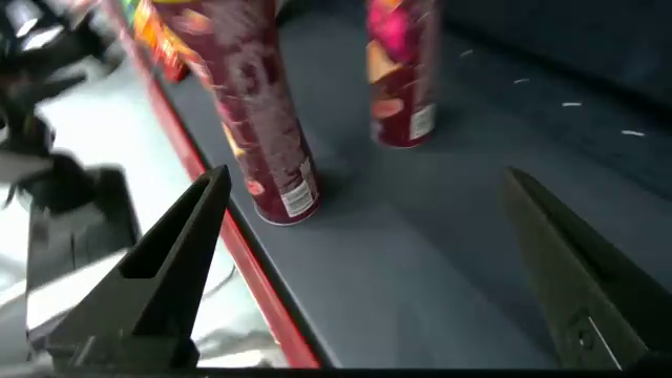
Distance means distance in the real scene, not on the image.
line length the point at (463, 121) to the point at (407, 339): 21.7 centimetres
nearer of the point at (463, 121) and the point at (461, 302): the point at (461, 302)
camera depth of the point at (174, 244): 10.2 centimetres
nearest to cam (the point at (95, 305)|the point at (423, 171)): the point at (95, 305)
the point at (174, 244)–the point at (461, 302) distance: 20.6 centimetres
the point at (407, 339) z-depth: 23.3 centimetres
